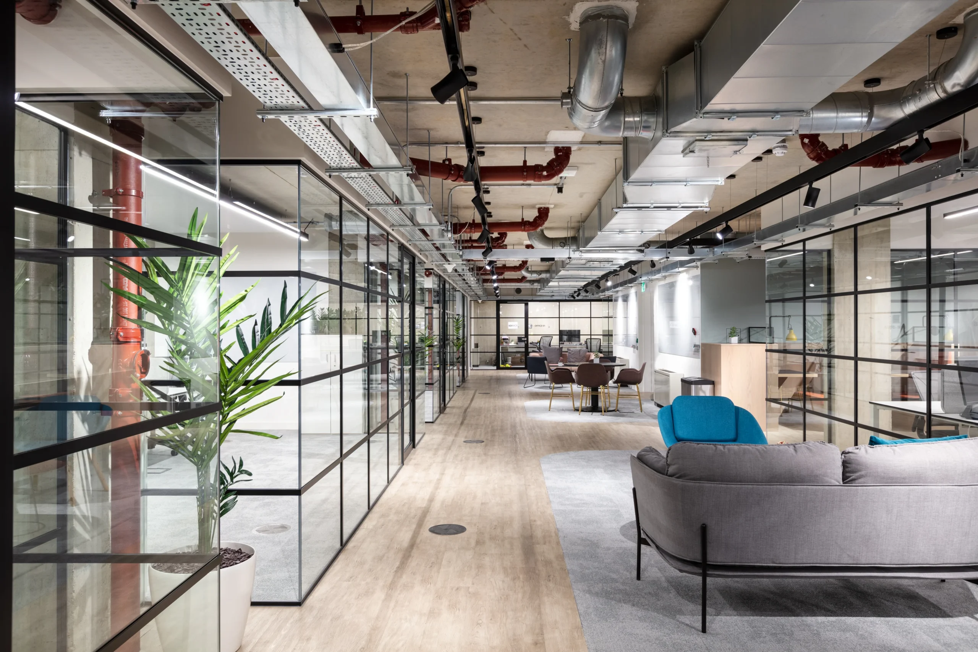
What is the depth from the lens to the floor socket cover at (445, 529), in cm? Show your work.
Edges: (428, 529), (466, 529)
Actual size across the line of sight ≈ 28.0 cm
Apparent size = 466 - 428 = 38 px
Focal length ≈ 600 px
Depth = focal length * actual size / apparent size = 600 * 28.0 / 38 = 442.1 cm
